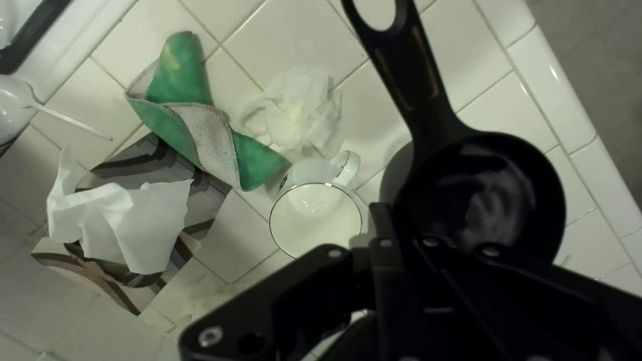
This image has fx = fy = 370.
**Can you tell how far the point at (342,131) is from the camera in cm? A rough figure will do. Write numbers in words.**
forty-three centimetres

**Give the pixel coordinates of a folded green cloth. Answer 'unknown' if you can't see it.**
(180,82)

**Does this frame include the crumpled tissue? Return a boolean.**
true

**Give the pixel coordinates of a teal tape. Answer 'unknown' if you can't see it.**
unknown

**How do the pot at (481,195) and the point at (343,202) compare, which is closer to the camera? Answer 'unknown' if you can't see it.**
the pot at (481,195)

